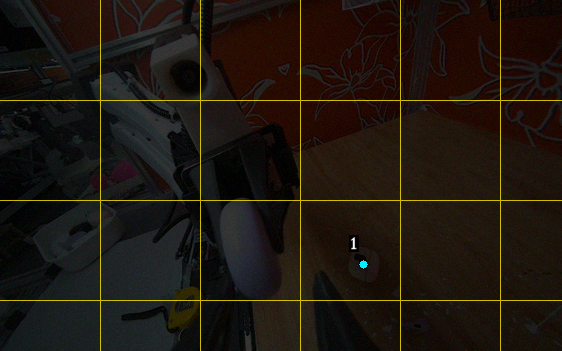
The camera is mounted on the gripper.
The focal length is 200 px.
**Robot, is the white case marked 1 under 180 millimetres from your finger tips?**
No.

